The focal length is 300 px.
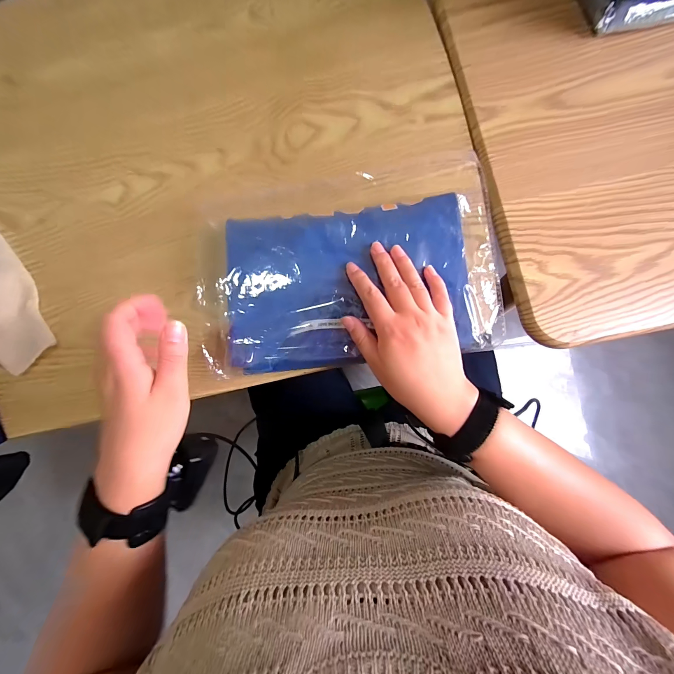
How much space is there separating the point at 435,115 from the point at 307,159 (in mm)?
161

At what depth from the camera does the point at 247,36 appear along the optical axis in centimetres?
38.5

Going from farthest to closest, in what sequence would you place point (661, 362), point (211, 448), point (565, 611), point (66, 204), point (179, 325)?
point (661, 362) → point (66, 204) → point (211, 448) → point (179, 325) → point (565, 611)

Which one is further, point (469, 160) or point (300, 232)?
point (469, 160)

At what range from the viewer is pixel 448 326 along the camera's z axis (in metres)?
0.28

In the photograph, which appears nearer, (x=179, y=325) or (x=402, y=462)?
(x=179, y=325)

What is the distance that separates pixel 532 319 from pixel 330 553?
0.952ft

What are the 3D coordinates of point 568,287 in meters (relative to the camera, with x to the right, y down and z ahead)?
(0.244, -0.052, 0.317)

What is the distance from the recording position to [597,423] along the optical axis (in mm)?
1015

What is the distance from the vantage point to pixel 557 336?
1.027 feet

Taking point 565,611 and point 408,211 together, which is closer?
point 565,611

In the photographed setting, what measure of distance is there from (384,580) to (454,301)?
231mm

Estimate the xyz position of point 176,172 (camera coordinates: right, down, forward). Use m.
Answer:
(-0.198, -0.203, 0.368)

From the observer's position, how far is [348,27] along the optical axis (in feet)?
1.23

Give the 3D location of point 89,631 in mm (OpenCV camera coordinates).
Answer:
(-184, 218, 225)

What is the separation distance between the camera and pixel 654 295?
31.1 centimetres

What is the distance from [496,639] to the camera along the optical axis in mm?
143

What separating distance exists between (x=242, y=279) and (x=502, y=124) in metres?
0.34

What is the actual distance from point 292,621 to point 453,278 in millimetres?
281

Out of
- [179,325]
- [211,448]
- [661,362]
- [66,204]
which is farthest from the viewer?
[661,362]

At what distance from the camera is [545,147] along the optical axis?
1.098 ft

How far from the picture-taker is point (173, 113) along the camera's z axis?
376 mm

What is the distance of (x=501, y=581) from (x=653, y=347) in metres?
1.23
